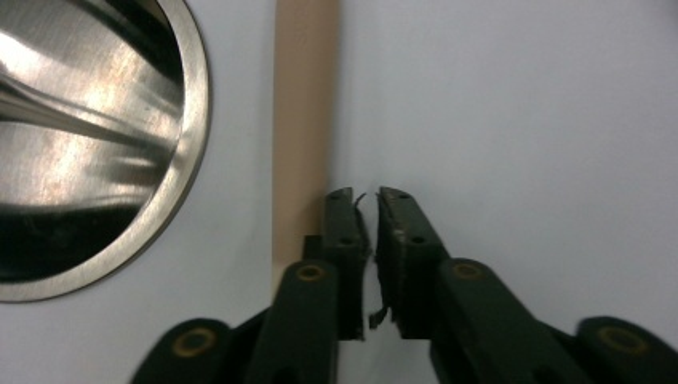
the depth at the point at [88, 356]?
12.2 cm
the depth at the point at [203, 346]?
5.6 cm
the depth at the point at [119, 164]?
12.5 cm
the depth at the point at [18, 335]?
12.5 cm
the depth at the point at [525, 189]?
11.3 cm
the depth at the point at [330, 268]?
7.3 cm
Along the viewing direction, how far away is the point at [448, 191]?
11.5 cm
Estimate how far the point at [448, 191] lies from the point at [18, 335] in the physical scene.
16.1 cm
